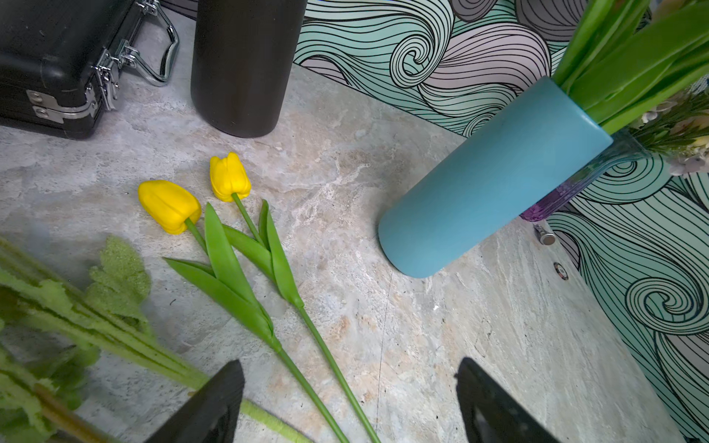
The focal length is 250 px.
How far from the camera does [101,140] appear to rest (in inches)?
9.04

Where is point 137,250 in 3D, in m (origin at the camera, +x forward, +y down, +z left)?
(0.203, 0.019, 0.174)

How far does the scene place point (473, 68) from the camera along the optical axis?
23.31 inches

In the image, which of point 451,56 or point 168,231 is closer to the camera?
point 168,231

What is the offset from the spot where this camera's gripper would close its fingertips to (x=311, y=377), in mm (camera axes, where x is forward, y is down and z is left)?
(122, 73, 33)

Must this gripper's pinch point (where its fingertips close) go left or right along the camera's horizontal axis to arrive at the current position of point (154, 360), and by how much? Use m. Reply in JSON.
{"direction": "left", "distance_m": 0.127}

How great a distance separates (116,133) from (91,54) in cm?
6.2

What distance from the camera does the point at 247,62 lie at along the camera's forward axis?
9.60 inches

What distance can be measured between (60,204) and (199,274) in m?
0.12

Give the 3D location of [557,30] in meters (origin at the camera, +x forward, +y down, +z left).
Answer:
(0.554, -0.409, -0.462)

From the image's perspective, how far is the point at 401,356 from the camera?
26.7 cm

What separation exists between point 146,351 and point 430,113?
71.2cm

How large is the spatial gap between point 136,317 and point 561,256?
0.80 m

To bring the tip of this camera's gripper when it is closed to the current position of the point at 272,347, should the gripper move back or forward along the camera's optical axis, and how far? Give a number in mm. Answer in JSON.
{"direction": "forward", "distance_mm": 110}

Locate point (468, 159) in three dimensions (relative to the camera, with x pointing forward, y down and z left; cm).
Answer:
(23.4, -5.9, -11.2)

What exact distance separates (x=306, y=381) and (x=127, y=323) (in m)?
0.14

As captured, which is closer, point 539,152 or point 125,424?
point 125,424

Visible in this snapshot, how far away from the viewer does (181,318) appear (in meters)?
0.19

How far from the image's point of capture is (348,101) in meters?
0.48

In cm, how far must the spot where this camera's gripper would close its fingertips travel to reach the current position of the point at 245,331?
15.0

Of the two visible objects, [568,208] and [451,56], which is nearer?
[451,56]

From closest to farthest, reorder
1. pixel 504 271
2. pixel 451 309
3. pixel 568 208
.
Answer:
pixel 451 309, pixel 504 271, pixel 568 208

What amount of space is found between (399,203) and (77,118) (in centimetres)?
30.8

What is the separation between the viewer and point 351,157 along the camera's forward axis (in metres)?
0.40

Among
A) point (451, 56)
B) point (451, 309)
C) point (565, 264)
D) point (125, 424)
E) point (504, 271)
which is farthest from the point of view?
point (565, 264)

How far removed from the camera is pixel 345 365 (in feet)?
0.77

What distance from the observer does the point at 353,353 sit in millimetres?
245
